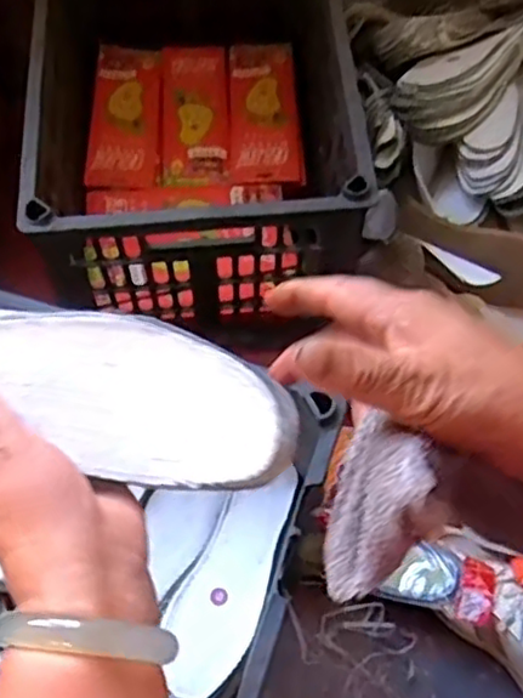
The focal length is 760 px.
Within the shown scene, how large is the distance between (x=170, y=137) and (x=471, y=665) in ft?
2.432

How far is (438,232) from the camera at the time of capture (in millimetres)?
830

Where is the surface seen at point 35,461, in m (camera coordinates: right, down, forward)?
(-0.096, 0.048, 0.316)

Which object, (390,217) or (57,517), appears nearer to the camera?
(57,517)

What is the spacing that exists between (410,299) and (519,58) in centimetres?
71.5

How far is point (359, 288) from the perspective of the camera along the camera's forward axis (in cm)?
35.3

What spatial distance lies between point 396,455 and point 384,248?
1.841 ft

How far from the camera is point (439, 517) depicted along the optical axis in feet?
1.015

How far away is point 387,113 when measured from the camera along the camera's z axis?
85.8 cm

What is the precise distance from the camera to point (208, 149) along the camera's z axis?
1.027 meters

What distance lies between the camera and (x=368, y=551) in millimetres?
307

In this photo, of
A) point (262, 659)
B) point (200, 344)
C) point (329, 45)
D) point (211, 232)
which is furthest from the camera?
point (329, 45)

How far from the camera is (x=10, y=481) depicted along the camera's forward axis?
0.312m

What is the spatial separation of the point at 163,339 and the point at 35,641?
0.137 meters

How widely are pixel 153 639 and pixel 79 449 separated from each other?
0.301 ft

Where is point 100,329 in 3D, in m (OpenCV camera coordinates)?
(-0.073, -0.009, 0.342)

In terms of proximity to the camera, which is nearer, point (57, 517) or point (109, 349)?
point (57, 517)

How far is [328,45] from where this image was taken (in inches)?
34.47

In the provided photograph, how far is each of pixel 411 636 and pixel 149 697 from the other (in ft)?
1.805

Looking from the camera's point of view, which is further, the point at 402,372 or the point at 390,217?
the point at 390,217

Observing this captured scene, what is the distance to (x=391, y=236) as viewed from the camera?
0.815 metres

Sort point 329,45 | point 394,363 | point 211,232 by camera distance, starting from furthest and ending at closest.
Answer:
1. point 329,45
2. point 211,232
3. point 394,363

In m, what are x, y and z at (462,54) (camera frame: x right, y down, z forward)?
(0.228, -0.336, 0.901)
